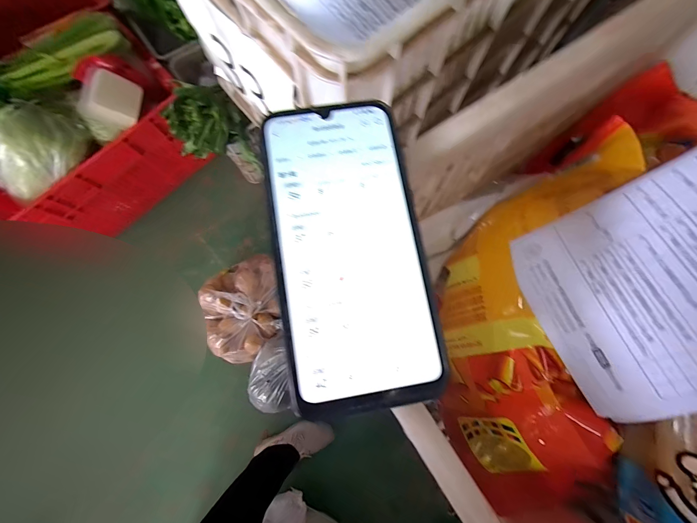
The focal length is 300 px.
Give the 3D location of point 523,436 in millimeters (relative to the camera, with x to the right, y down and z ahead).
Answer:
(146, 146, 249)

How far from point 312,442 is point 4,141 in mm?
1087

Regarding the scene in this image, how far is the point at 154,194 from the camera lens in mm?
1040

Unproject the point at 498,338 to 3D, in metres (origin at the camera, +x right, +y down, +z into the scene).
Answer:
(0.128, 0.066, 0.256)

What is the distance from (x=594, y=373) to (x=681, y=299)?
6.9 centimetres

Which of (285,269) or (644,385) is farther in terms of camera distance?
(644,385)

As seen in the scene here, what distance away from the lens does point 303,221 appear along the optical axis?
0.498 ft

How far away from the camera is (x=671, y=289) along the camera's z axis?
18.7 cm

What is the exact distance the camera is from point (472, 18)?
254 millimetres

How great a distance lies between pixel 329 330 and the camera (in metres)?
0.143

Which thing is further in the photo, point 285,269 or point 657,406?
point 657,406

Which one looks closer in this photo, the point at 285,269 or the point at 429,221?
the point at 285,269

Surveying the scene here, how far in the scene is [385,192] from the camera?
0.157 meters

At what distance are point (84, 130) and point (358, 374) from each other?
1069 millimetres

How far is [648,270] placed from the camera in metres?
0.197

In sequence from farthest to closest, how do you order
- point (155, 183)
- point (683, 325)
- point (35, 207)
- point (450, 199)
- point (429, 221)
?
1. point (155, 183)
2. point (35, 207)
3. point (450, 199)
4. point (429, 221)
5. point (683, 325)

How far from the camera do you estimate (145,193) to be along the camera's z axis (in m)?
1.007

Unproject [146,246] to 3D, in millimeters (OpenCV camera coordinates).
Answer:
(-800, -58, 1187)

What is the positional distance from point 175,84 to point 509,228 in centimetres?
97.7

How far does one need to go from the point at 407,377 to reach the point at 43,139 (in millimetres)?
989

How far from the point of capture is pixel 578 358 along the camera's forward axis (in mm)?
219

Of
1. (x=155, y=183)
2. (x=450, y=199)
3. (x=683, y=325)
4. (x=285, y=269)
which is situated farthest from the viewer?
(x=155, y=183)

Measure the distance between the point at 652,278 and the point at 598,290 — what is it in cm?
2.9
